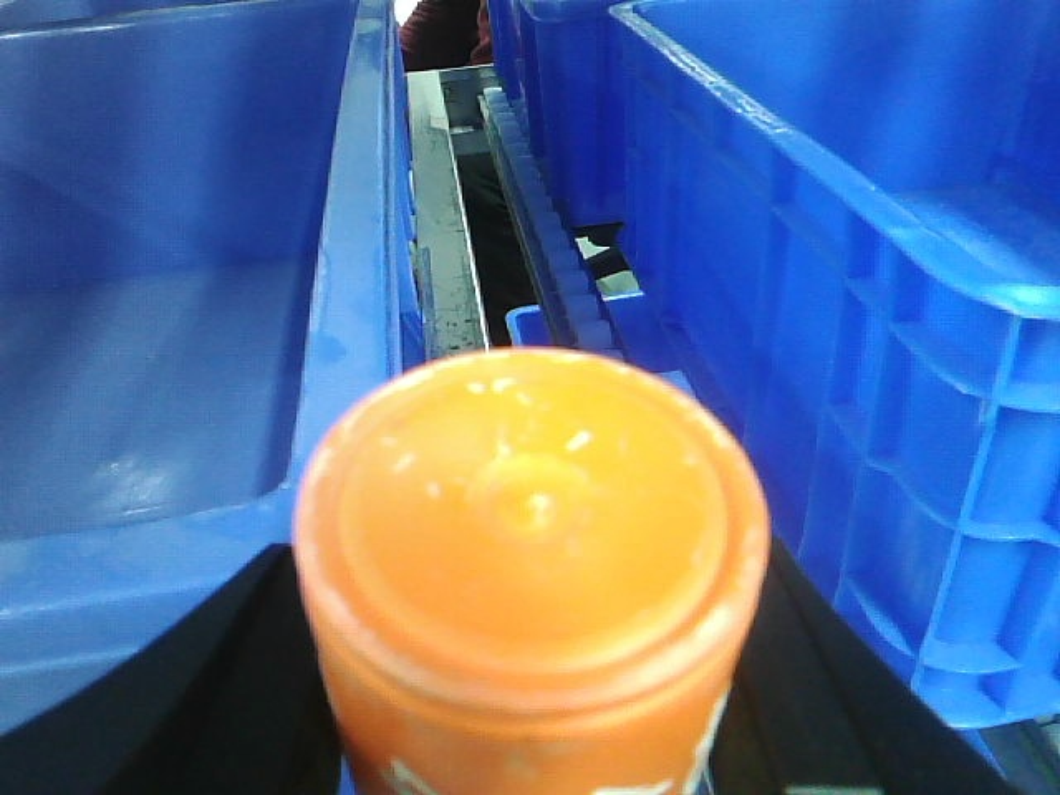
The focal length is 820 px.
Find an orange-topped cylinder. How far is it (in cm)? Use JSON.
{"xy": [530, 515], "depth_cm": 8.0}
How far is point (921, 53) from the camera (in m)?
0.575
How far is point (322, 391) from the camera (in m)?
0.159
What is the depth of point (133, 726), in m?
0.069
